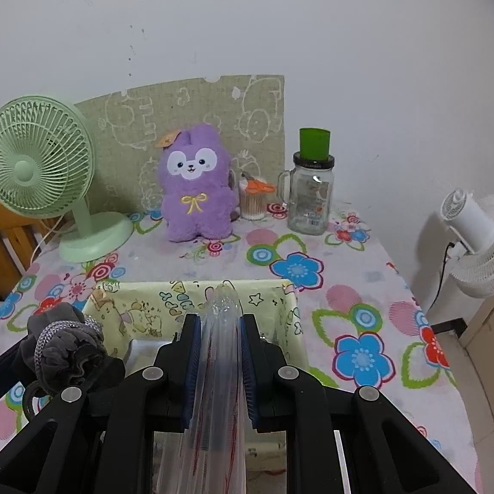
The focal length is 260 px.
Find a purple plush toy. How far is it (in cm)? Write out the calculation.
Position in the image: (198, 205)
Endpoints: (161, 185), (227, 180)
Size in the image = sqrt((227 - 161)^2 + (185 - 180)^2) = 66 px
Physical size: about 12.2 cm
Distance = focal length * physical size / size in the image = 260 * 12.2 / 66 = 48.1 cm
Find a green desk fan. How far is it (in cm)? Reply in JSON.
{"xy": [36, 151], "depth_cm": 29.2}
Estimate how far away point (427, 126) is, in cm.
43.2
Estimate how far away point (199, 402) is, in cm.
9.3
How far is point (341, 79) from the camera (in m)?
0.407
